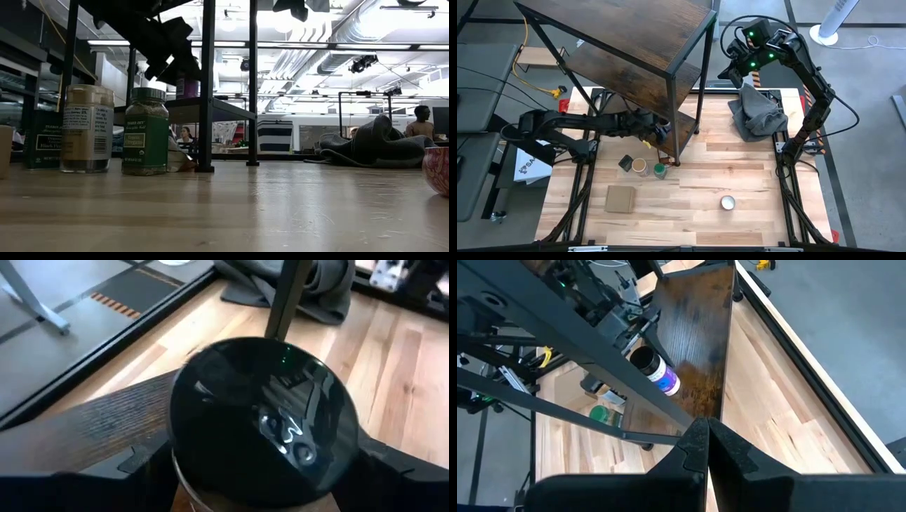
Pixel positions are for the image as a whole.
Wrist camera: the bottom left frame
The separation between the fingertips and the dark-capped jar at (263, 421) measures 3 centimetres.
